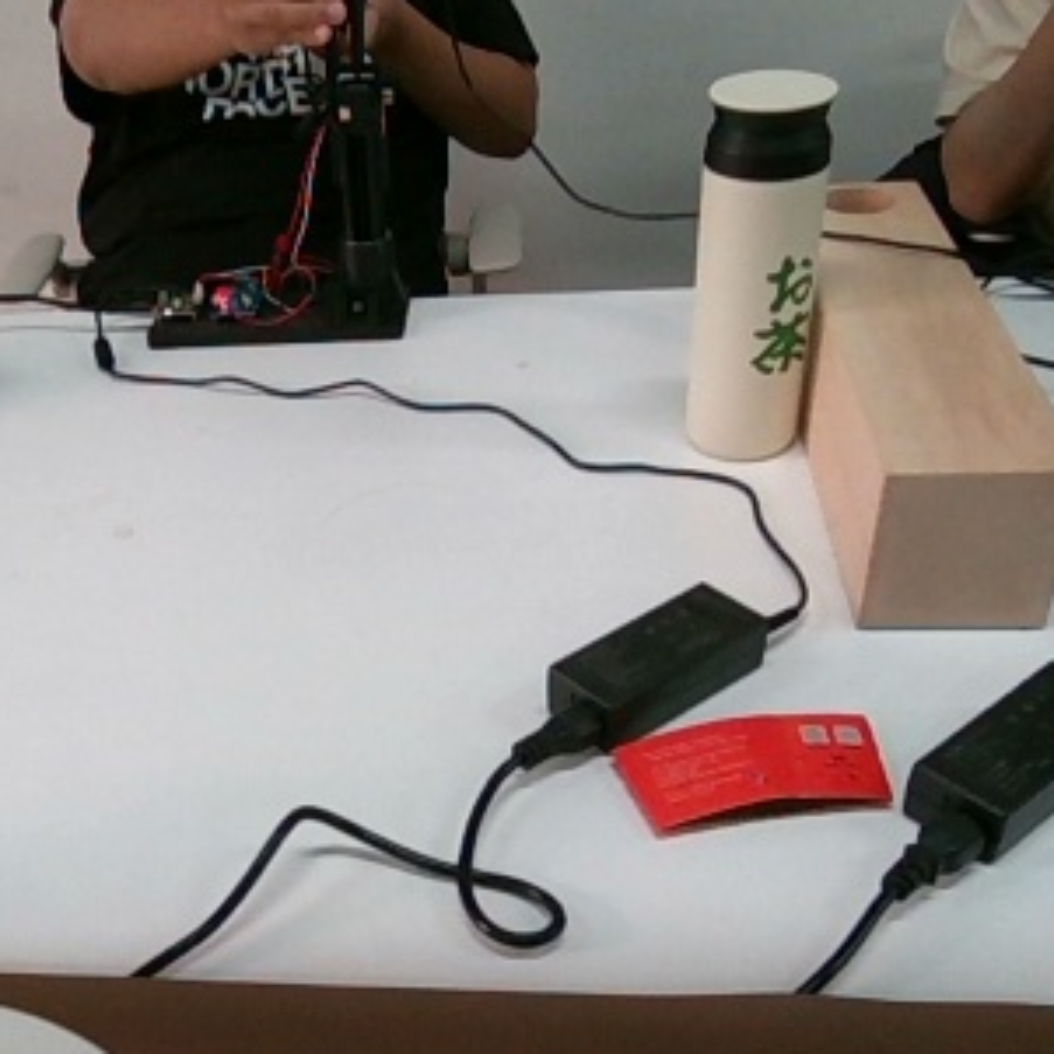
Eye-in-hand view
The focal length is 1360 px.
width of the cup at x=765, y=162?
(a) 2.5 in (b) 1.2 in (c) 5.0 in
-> (a) 2.5 in
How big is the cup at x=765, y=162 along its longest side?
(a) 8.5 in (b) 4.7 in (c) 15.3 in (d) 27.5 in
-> (a) 8.5 in
